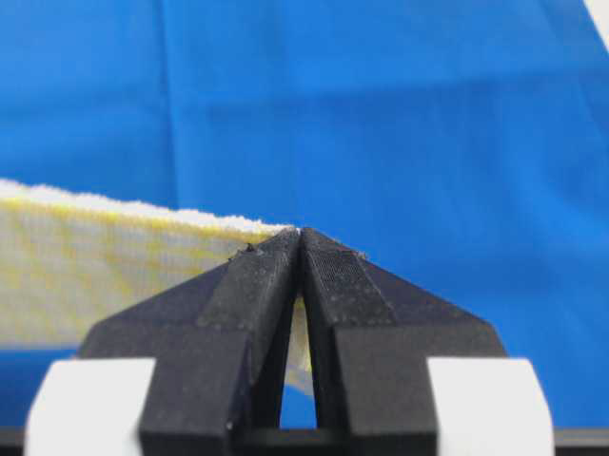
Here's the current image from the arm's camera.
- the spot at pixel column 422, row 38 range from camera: 41.1 cm
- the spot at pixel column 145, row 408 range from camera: 7.4 cm
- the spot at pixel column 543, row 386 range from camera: 31.5 cm
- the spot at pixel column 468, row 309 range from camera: 33.1 cm
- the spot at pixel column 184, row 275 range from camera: 17.2 cm
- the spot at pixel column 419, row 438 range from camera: 7.3 cm
